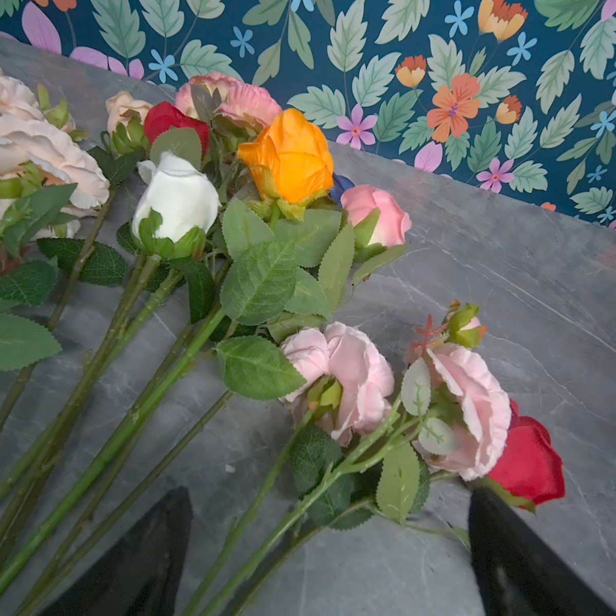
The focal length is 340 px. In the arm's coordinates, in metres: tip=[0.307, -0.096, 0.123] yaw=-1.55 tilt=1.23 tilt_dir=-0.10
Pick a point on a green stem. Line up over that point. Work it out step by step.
Green stem: at (36, 595)
Spot straight below the gripper: (260, 575)
Gap right in the picture: about -0.092 m
Gap up in the picture: about -0.009 m
Picture right, in the arm's axes = (cos(yaw), sin(yaw)) = (cos(-1.55), sin(-1.55)) = (0.021, -1.000)
Picture up, in the arm's axes = (-sin(yaw), cos(yaw)) = (1.000, 0.021)
Move = gap right * picture right + gap up * picture up = -0.092 * (0.021, -1.000) + (-0.009) * (1.000, 0.021) = (-0.011, 0.092) m
New position = tip + move = (0.307, -0.096) + (-0.011, 0.092) = (0.296, -0.004) m
Length of the move = sqrt((-0.011)^2 + 0.092^2) = 0.093 m
Lined up already (within 0.02 m)? 0.093 >= 0.02, so no
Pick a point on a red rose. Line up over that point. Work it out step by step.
Red rose: at (525, 471)
Spot straight below the gripper: (260, 575)
Gap right in the picture: about 0.148 m
Gap up in the picture: about 0.048 m
Picture right, in the arm's axes = (cos(yaw), sin(yaw)) = (cos(-1.55), sin(-1.55)) = (0.021, -1.000)
Picture up, in the arm's axes = (-sin(yaw), cos(yaw)) = (1.000, 0.021)
Move = gap right * picture right + gap up * picture up = 0.148 * (0.021, -1.000) + 0.048 * (1.000, 0.021) = (0.051, -0.147) m
New position = tip + move = (0.307, -0.096) + (0.051, -0.147) = (0.358, -0.243) m
Length of the move = sqrt(0.051^2 + (-0.147)^2) = 0.156 m
Lined up already (within 0.02 m)? 0.156 >= 0.02, so no
